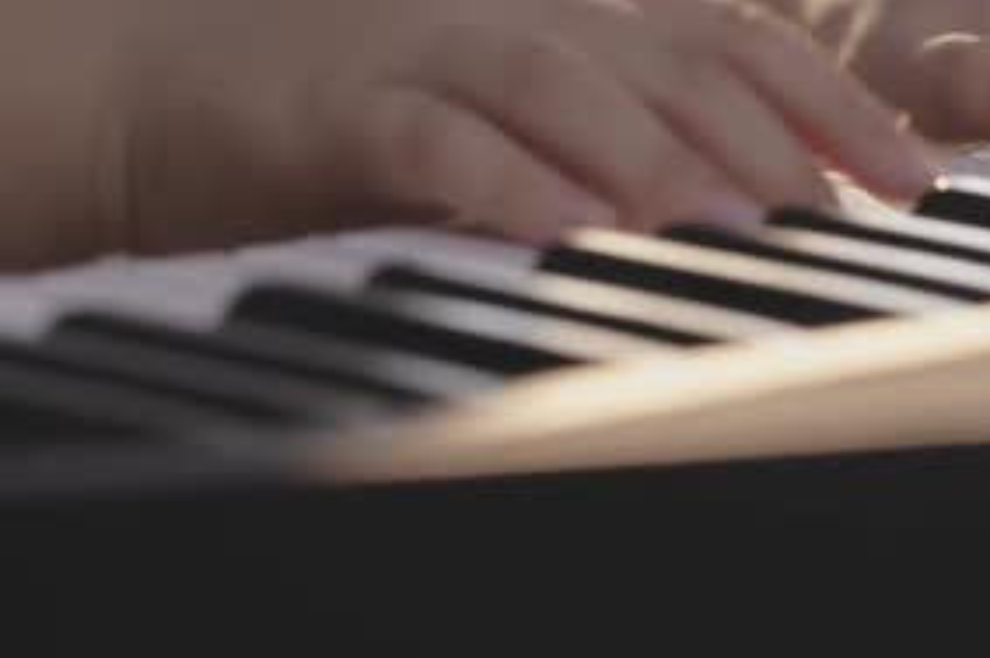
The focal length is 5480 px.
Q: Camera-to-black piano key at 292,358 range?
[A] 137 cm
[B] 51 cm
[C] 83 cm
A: C
